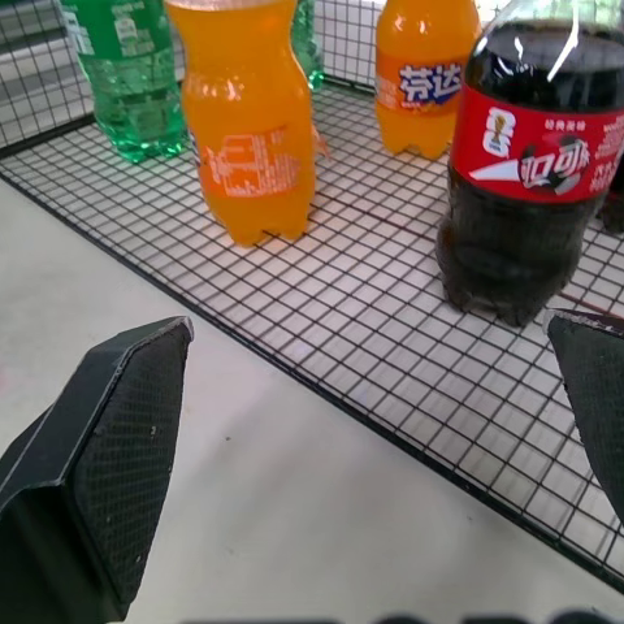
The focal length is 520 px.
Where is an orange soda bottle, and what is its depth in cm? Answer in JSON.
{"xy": [248, 111], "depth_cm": 24.1}
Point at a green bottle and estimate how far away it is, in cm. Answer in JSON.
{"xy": [121, 38], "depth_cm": 32.7}
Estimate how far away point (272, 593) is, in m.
0.16
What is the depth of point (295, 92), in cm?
25.4
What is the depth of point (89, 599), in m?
0.06
